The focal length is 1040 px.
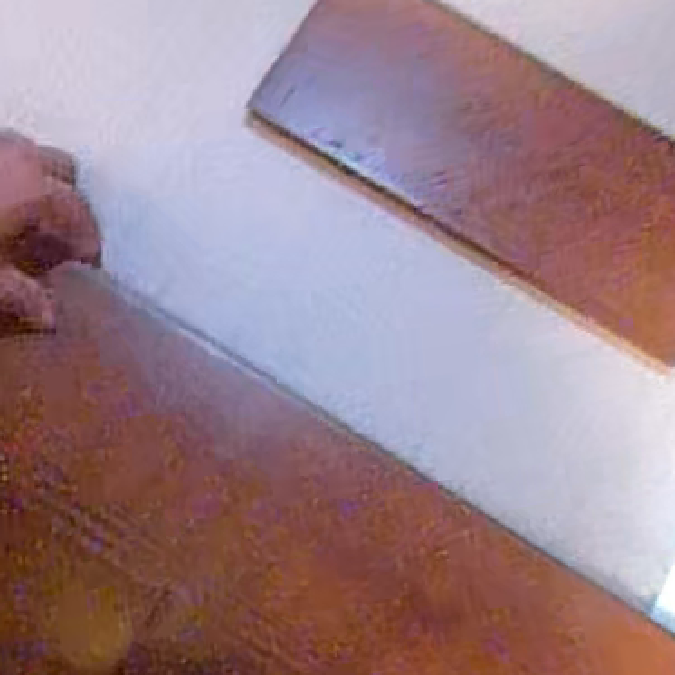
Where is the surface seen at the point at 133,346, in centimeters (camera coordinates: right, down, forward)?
(-11.4, 0.5, 57.6)

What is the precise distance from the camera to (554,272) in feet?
2.093

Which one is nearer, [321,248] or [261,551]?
[261,551]

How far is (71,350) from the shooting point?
56.8cm

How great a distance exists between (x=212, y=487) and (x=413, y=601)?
0.128 meters

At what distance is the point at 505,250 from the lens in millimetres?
638

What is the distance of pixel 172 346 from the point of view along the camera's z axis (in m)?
0.581

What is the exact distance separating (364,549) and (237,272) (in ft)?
0.618

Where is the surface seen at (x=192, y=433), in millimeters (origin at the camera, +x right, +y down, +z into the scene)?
(-82, 54, 588)

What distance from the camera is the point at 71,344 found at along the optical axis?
568 mm

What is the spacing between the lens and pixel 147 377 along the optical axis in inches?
22.86

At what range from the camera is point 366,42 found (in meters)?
0.638

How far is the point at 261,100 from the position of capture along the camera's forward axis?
2.087 feet

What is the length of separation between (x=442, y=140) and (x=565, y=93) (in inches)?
3.21

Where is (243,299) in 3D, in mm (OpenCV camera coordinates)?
(-59, -24, 648)

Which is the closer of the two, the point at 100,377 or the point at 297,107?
the point at 100,377

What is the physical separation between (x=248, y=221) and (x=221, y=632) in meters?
0.247

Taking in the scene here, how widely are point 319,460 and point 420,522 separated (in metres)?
0.067

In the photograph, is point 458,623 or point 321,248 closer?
point 458,623

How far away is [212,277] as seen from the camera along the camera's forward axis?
648 millimetres

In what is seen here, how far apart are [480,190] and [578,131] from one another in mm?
69
